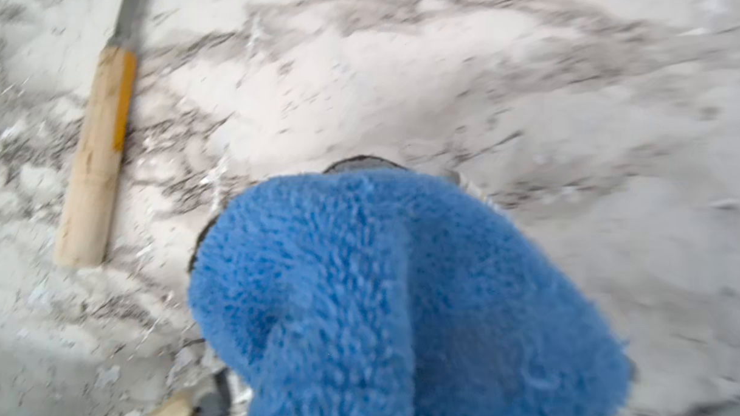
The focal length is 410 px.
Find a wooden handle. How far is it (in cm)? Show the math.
Pixel: (80, 247)
Edges: (76, 266), (122, 49)
Apparent size = sqrt((122 - 76)^2 + (266 - 49)^2) = 222 px
Actual size ≈ 12.6 cm
Distance from the camera = focal length * actual size / apparent size = 410 * 12.6 / 222 = 23.3 cm
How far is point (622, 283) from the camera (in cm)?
17.5
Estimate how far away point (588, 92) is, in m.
0.20
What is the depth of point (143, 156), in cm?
25.3
